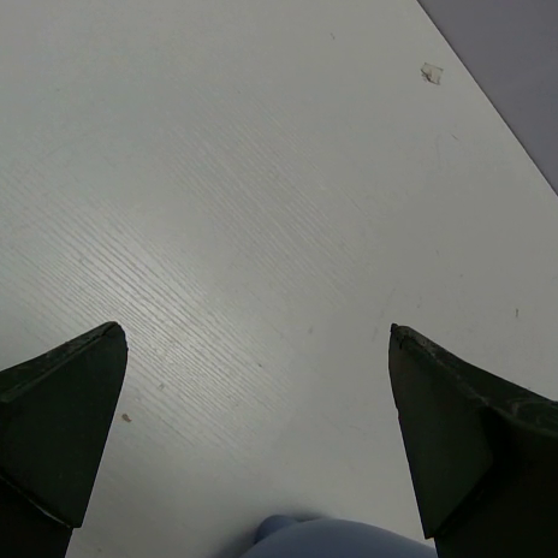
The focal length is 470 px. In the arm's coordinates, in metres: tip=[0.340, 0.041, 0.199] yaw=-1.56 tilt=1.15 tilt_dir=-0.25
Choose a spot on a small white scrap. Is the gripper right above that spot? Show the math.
Small white scrap: pixel (432, 72)
Going straight down, the gripper lands at: (123, 355)
Offset right in the image ~ 0.286 m
Offset up in the image ~ 0.291 m
Image right, in the arm's axes = (cos(yaw), sin(yaw)) = (cos(-1.56), sin(-1.56)) = (0.011, -1.000)
Image up, in the arm's axes = (-sin(yaw), cos(yaw)) = (1.000, 0.011)
Move = offset right * image right + offset up * image up = 0.286 * (0.011, -1.000) + 0.291 * (1.000, 0.011) = (0.294, -0.283) m
Goal = tip + move = (0.340, 0.041) + (0.294, -0.283) = (0.634, -0.242) m
Distance to move = sqrt(0.294**2 + (-0.283)**2) = 0.408 m
Lined up (within 0.02 m)? 0.408 >= 0.02, so no
